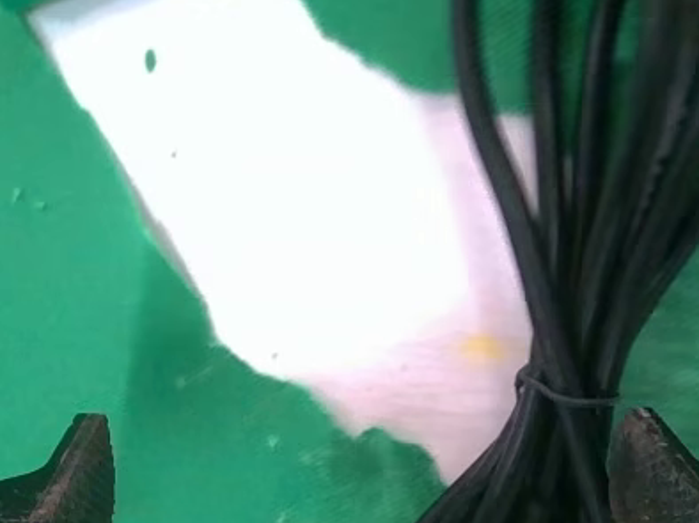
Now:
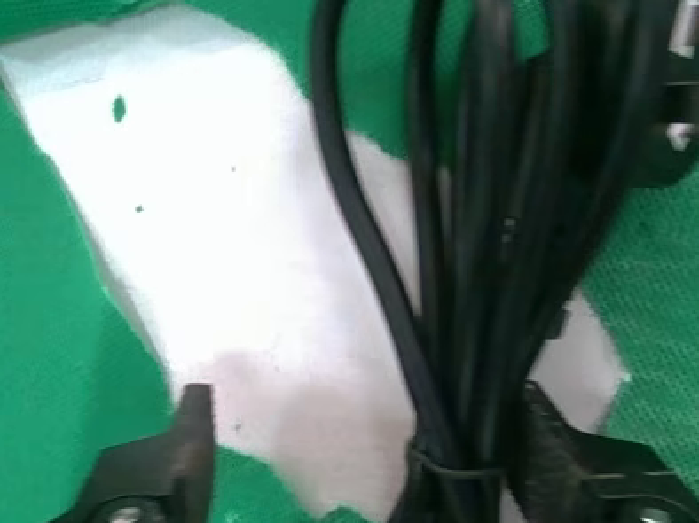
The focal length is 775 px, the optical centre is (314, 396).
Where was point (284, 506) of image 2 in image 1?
[322, 426]
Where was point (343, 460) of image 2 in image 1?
[372, 381]
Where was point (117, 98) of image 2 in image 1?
[149, 50]
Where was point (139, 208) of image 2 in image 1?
[174, 153]
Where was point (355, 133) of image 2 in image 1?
[375, 68]
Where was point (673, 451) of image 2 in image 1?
[690, 355]
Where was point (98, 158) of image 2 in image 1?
[135, 109]
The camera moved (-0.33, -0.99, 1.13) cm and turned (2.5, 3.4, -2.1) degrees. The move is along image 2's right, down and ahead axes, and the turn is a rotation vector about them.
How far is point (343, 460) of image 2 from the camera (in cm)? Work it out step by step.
Match in image 1: (372, 381)
Lens distortion: small
Corrected for the turn = (372, 381) rotated by (-2.5, -3.4, 2.1) degrees = (326, 416)
Disparity in y = 416 - 460 = -44 px
Pixels from centre = 416 - 396 = 20 px
Depth = (focal length × move down - pixels from centre × move ahead) / disparity = (775 × (-0.99) - 20 × 1.13) / (-44) = (-767.25 - 22.6) / (-44) = -789.85 / (-44) = 18.0 cm
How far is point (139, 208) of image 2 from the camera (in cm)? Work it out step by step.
Match in image 1: (174, 153)
Lens distortion: small
Corrected for the turn = (174, 153) rotated by (-2.5, -3.4, 2.1) degrees = (136, 181)
Disparity in y = 181 - 208 = -27 px
Pixels from centre = 181 - 396 = -215 px
Depth = (focal length × move down - pixels from centre × move ahead) / disparity = (775 × (-0.99) - (-215) × 1.13) / (-27) = (-767.25 - (-242.95)) / (-27) = -524.3 / (-27) = 19.4 cm
